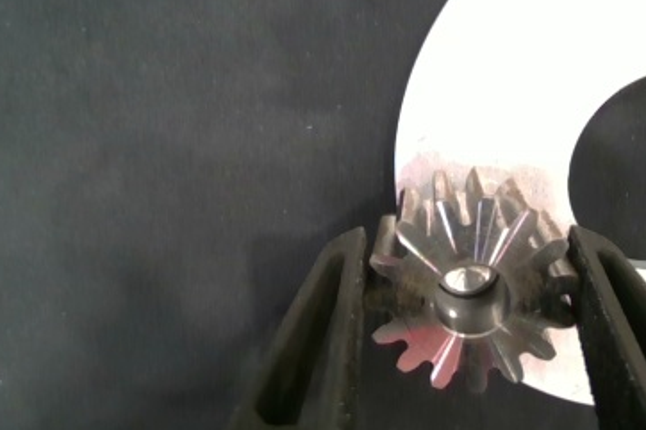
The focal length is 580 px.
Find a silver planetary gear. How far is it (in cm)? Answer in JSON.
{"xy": [468, 254], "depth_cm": 10.8}
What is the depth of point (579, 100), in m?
0.14
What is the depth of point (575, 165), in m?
0.15
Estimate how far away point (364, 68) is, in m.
0.14
